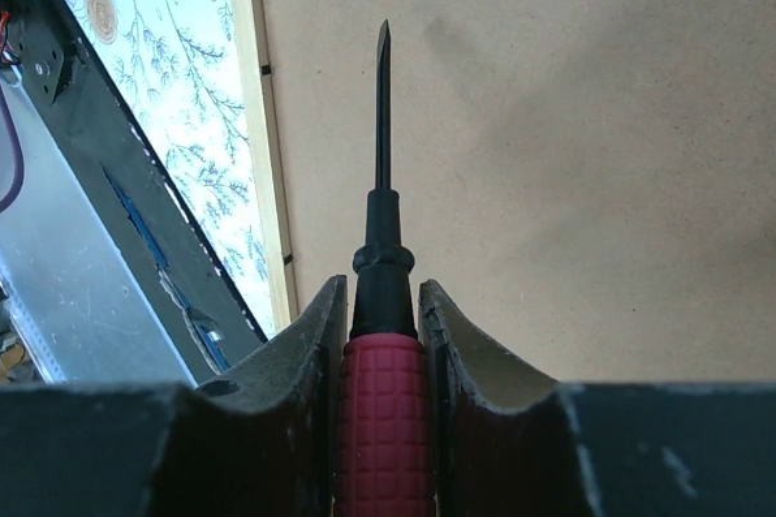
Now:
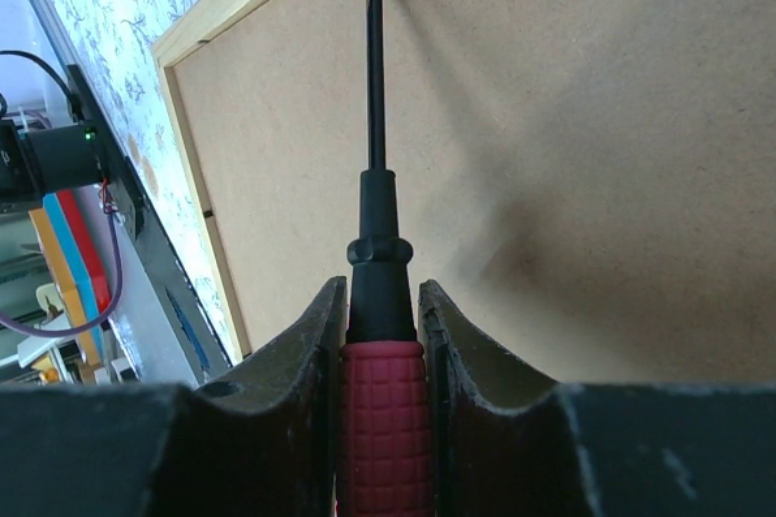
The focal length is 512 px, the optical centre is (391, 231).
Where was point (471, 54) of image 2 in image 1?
out of view
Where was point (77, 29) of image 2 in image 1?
out of view
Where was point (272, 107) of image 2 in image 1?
out of view
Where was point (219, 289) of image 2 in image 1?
[253, 150]
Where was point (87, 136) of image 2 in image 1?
out of view
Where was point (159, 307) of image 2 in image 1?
[78, 196]
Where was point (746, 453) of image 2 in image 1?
on the gripper
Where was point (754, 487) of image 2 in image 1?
on the gripper
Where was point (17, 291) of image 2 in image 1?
out of view
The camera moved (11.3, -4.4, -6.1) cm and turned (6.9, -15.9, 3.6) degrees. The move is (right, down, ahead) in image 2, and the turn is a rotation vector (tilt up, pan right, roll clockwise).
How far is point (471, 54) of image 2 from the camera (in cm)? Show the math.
Same point in image 1: out of view, so can't triangulate
Depth ≈ 13.0 cm
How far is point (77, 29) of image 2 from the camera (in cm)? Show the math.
Same point in image 1: out of view, so can't triangulate
Depth ≈ 49.2 cm
